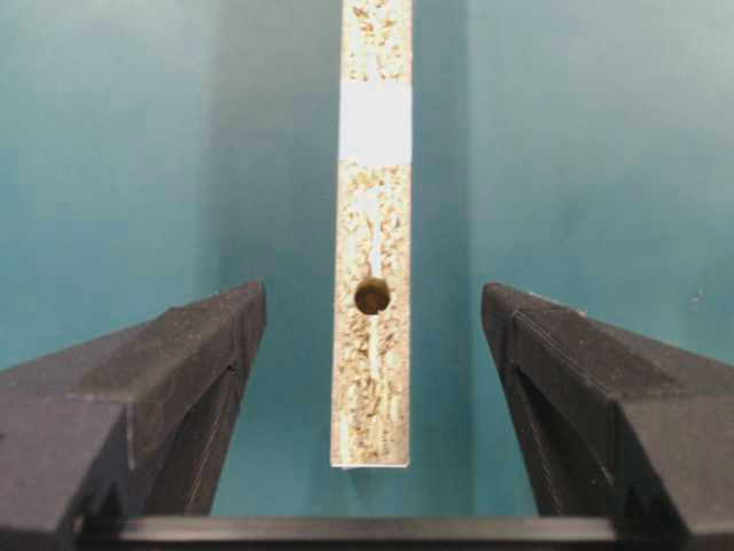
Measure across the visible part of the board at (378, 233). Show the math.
Actual size: about 1.6 cm
Endpoints: (336, 233), (409, 234)
Apparent size = sqrt((409 - 336)^2 + (234 - 233)^2) = 73 px
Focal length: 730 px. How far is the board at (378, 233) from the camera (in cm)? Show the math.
Distance from the camera = focal length * actual size / apparent size = 730 * 1.6 / 73 = 16.0 cm
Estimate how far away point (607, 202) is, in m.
0.211
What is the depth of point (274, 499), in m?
0.195
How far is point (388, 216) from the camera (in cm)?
15.7
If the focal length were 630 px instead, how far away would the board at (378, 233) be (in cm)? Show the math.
Distance from the camera = focal length * actual size / apparent size = 630 * 1.6 / 73 = 13.8 cm
